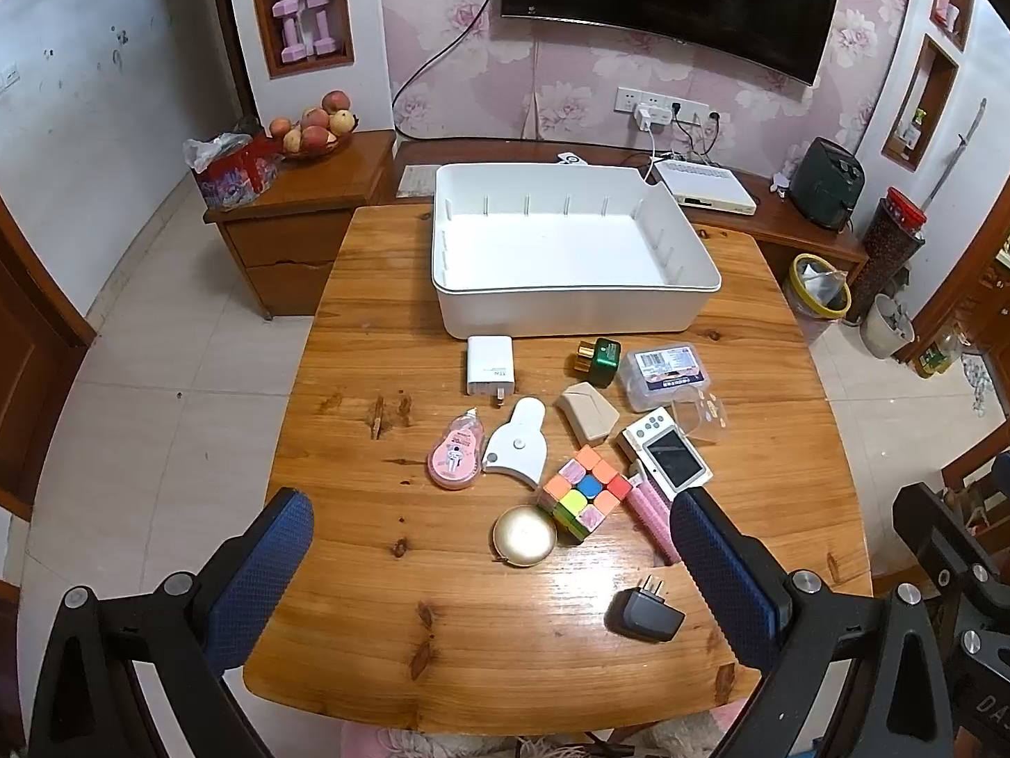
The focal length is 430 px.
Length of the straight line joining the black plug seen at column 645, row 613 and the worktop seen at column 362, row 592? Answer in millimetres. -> About 234 mm.
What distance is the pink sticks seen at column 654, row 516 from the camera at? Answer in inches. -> About 13.2 in.
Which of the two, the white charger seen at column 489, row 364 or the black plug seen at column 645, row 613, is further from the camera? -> The white charger.
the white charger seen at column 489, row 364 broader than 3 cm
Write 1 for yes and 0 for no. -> 1
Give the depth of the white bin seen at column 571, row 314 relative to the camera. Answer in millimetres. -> About 428 mm.
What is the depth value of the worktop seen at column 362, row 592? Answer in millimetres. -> About 314 mm.
